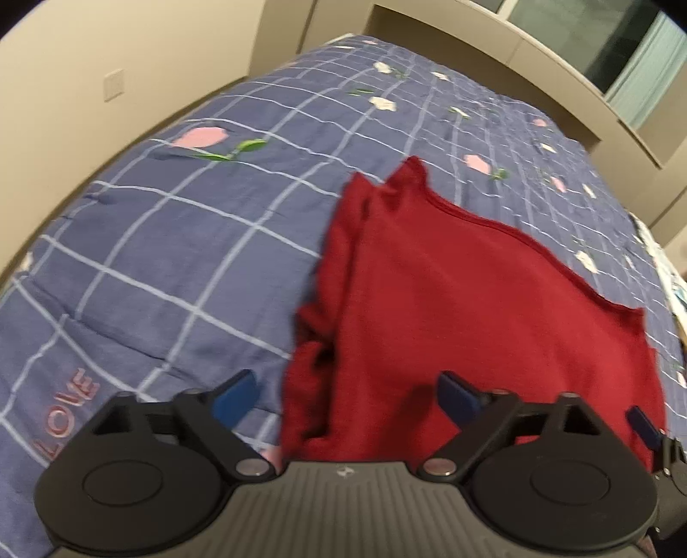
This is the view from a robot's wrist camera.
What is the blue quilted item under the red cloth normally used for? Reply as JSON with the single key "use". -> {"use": "covering a bed"}
For this image, determine the depth of the blue checked quilt located at (172, 241). -> about 6.8 inches
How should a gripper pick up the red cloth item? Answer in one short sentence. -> Pinch a raised fold of the fabric and lift it gently.
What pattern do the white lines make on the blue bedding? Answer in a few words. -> A grid of checks
Please compute the straight-line distance between the blue checked quilt located at (172, 241) and the spot at pixel (212, 187). -> about 2.2 inches
Please estimate how far the spot at pixel (322, 133) lies from the dark red knit garment located at (472, 309). -> about 9.2 inches
